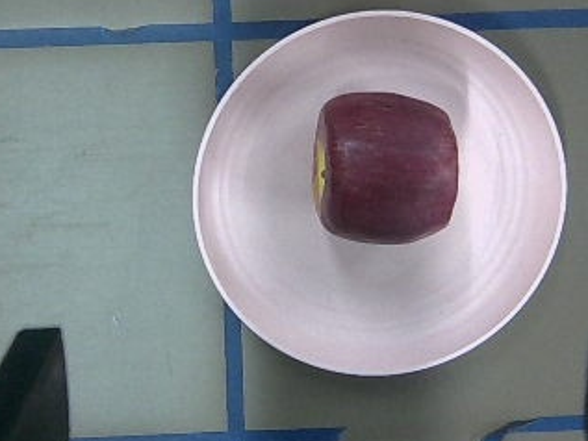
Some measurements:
Looking at the plate, how wide is it?
1: 23.4 inches 2: 7.7 inches 3: 11.1 inches 4: 16.1 inches
-> 2
Quick one: the apple or the plate, which is farther out from the camera?
1: the apple 2: the plate
-> 2
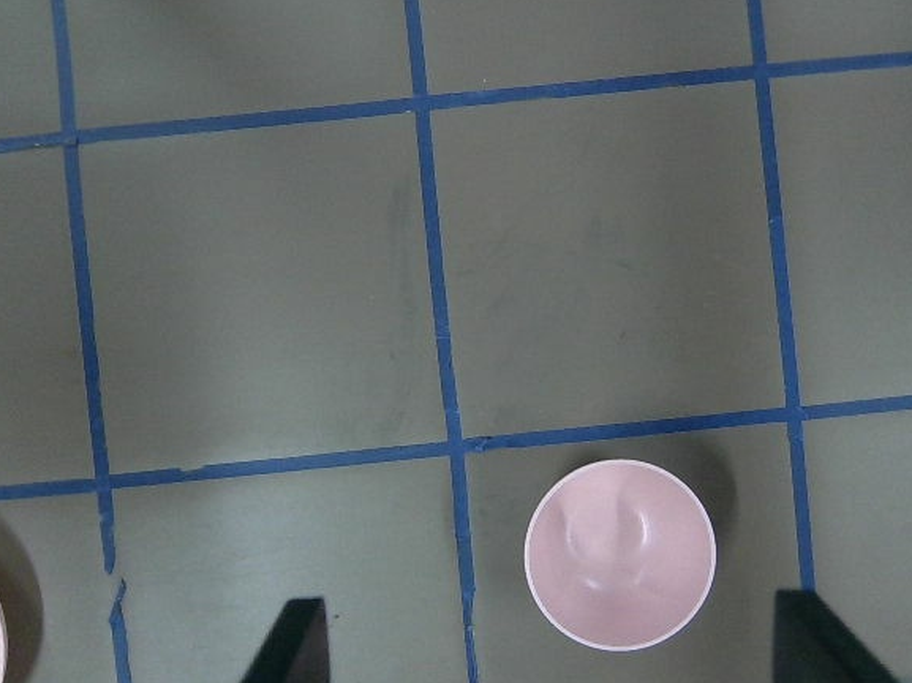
Looking at the bowl @ <620, 546>, how wide is it?
1: 9.9 inches 2: 4.7 inches
-> 2
